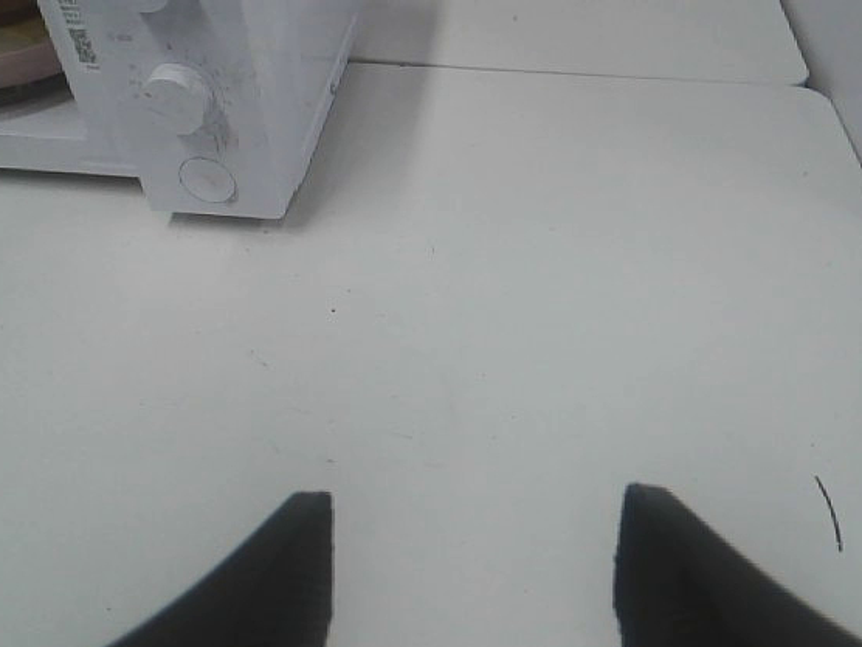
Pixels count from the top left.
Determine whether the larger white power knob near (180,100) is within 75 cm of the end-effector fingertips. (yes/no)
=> Yes.
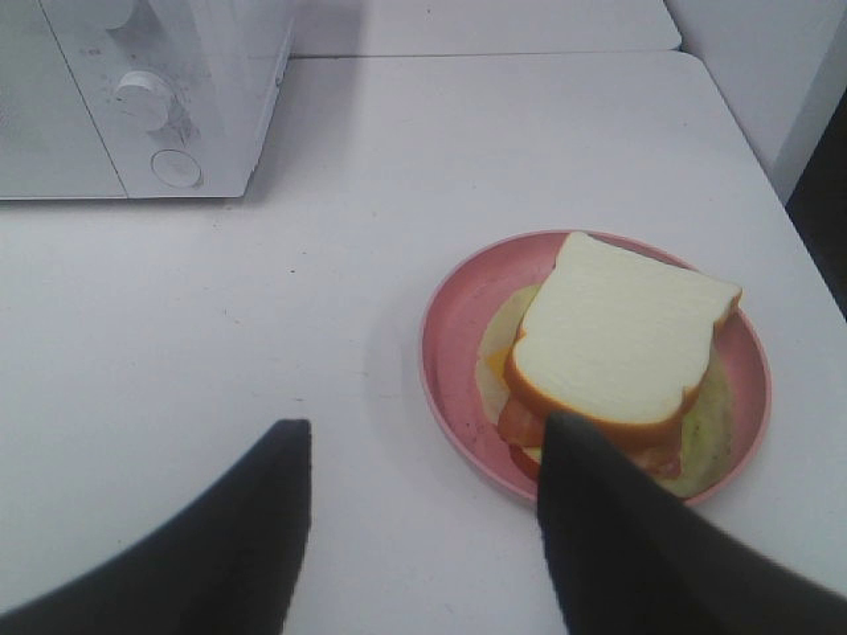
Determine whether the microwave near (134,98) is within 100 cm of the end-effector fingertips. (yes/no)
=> Yes.
